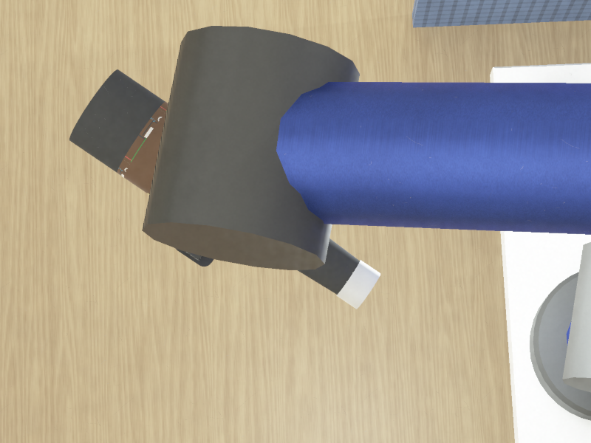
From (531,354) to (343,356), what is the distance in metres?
0.783

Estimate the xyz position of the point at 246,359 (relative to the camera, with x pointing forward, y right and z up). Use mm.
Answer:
(2266, -65, -184)

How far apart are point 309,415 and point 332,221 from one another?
135.0cm

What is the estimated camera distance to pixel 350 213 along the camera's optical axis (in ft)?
2.983

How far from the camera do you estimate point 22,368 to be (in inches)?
89.15

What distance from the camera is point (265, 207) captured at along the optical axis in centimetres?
90.2

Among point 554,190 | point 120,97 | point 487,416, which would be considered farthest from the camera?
point 487,416

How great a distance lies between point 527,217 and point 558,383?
24.77 inches

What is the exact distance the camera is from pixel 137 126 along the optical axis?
3.795 ft

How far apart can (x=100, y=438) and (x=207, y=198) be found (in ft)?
4.567

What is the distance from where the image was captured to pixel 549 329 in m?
1.481

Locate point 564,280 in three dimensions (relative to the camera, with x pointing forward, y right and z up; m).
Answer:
(1.493, 0.236, -0.051)

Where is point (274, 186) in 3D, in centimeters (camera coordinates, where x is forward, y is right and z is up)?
(90.5, -1.1, 1.9)

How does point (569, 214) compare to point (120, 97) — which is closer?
point (569, 214)

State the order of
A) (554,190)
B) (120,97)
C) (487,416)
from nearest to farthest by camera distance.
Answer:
(554,190)
(120,97)
(487,416)

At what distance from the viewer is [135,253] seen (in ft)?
7.531

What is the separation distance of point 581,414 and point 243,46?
0.677 meters

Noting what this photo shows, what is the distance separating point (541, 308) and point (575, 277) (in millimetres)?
41

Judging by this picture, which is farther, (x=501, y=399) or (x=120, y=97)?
(x=501, y=399)

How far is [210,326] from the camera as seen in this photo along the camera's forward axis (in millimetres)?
2275

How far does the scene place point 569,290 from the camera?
58.58 inches

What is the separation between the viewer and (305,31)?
2.358m
